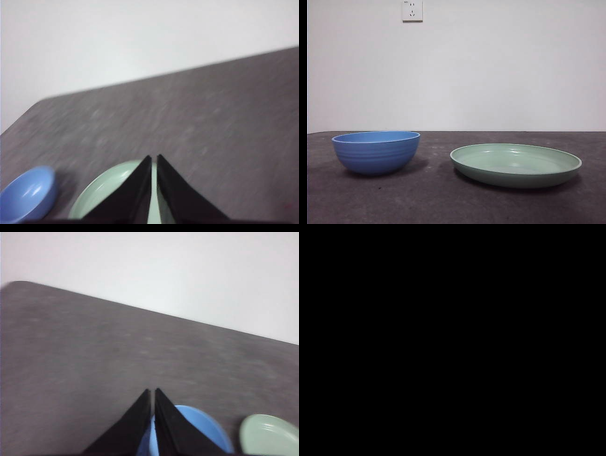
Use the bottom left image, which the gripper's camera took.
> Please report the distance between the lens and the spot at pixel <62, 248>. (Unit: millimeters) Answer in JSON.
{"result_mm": 636}
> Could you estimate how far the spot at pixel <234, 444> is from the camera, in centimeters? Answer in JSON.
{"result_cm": 41.4}
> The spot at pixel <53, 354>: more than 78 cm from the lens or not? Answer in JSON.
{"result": false}
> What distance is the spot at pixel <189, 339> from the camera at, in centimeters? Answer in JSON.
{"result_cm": 71.1}
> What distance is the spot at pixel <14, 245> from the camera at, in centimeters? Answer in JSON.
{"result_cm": 61.5}
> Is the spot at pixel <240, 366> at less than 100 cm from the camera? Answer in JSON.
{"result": true}
